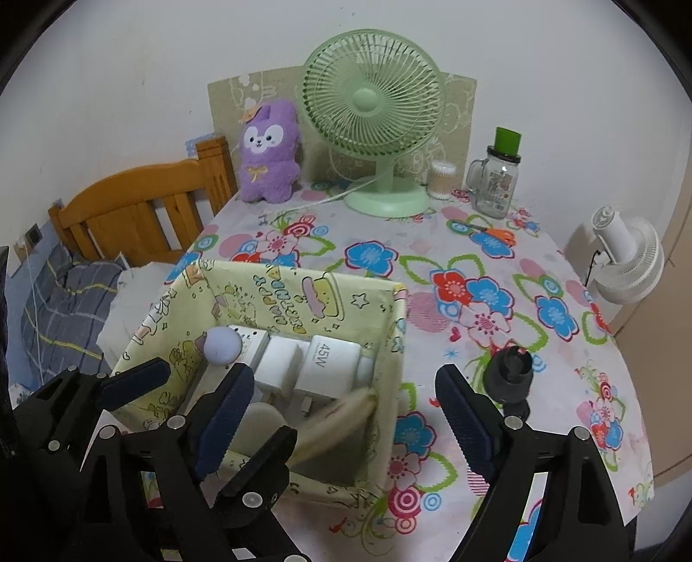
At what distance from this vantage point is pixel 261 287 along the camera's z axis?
0.221m

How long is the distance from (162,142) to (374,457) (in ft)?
2.578

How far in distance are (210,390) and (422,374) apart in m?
0.199

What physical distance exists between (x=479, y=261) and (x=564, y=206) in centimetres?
51.7

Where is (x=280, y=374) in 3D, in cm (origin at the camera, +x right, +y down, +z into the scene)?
(-5.1, 6.3, 20.5)

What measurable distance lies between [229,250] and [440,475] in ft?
1.360

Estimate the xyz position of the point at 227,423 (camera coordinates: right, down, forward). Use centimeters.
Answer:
(-4.3, 4.7, 8.4)

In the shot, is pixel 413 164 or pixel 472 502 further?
pixel 413 164

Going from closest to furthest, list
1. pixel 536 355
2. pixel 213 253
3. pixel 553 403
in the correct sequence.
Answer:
pixel 553 403 < pixel 536 355 < pixel 213 253

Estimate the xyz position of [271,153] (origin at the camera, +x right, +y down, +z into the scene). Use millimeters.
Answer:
(-140, -277, 453)

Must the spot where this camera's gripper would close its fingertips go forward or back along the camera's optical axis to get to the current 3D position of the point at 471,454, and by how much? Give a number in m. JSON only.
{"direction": "back", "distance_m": 0.056}

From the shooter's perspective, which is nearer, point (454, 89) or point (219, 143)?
point (454, 89)

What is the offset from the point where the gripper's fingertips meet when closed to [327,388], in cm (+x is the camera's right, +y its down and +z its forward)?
(-1.4, 3.7, 7.3)

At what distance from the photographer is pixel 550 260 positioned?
374 mm

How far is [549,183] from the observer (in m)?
0.511

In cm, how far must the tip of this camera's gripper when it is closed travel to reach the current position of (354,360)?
9.5

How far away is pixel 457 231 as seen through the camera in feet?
1.405

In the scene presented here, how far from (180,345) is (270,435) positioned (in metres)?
0.116

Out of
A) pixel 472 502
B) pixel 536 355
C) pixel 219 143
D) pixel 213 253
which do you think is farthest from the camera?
pixel 219 143

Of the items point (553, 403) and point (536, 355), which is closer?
point (553, 403)

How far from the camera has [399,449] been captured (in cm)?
19.5

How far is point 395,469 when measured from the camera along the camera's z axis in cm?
18.2

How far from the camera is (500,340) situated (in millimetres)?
266

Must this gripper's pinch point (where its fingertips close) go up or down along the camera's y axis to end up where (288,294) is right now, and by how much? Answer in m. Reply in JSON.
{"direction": "up", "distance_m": 0.038}

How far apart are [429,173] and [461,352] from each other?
1.339 ft

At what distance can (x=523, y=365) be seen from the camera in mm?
221

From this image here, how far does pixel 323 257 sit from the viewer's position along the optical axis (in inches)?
14.80
